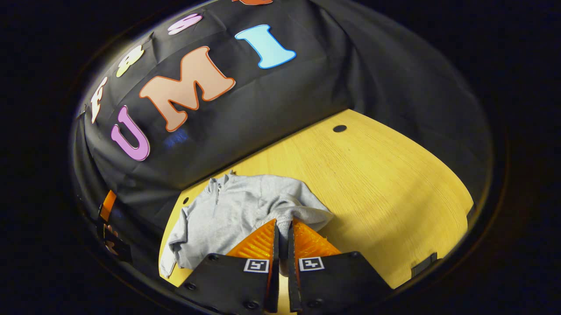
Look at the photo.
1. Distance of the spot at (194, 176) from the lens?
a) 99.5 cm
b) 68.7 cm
b
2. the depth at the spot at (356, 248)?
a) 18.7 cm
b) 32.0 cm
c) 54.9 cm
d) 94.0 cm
a
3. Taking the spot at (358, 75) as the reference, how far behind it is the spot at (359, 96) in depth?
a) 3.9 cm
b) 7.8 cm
b
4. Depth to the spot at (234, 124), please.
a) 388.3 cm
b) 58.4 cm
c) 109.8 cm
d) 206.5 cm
b
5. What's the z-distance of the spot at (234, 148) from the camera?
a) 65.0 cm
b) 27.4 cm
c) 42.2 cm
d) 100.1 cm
a
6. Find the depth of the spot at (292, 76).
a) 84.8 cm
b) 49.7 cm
b
